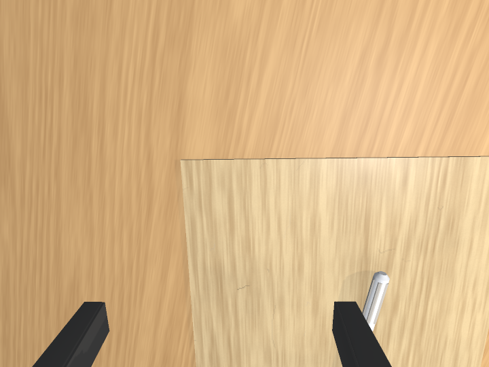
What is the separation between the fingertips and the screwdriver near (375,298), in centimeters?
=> around 18.5 centimeters
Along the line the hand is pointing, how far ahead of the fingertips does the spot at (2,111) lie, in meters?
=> around 0.153 meters
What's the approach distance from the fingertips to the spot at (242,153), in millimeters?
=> around 149 millimeters
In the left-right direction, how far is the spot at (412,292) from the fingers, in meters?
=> 0.125 meters to the right
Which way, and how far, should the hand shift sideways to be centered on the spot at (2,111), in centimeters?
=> 15.3 centimeters to the left
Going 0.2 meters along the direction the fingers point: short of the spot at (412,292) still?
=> no
